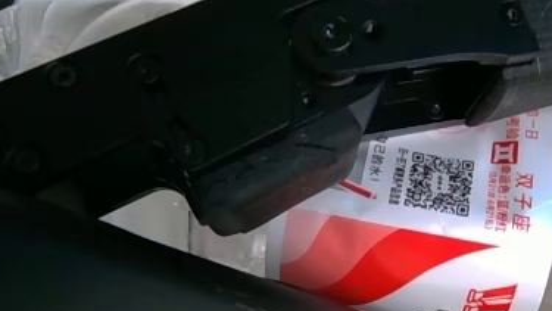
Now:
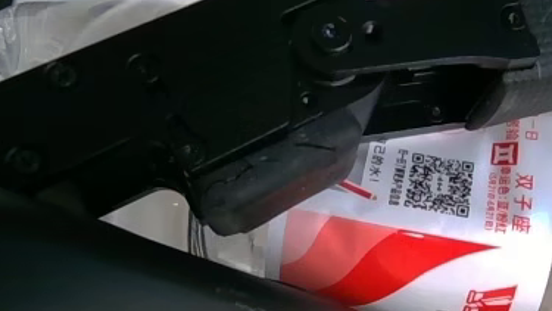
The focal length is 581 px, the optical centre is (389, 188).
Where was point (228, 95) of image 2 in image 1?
on the gripper
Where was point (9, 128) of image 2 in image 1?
on the gripper
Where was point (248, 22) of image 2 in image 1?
on the gripper
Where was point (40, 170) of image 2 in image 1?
on the gripper
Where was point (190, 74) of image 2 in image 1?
on the gripper
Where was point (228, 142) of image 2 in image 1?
on the gripper
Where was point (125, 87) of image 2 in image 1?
on the gripper
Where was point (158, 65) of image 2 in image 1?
on the gripper
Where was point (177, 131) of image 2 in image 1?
on the gripper
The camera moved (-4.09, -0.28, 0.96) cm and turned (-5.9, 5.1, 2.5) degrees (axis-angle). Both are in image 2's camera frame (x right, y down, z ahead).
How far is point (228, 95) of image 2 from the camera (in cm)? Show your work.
Match in image 1: it moves with the camera, so can't triangulate
Depth ~ 7.5 cm
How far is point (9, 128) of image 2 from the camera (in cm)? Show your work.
Match in image 1: it moves with the camera, so can't triangulate
Depth ~ 6.8 cm
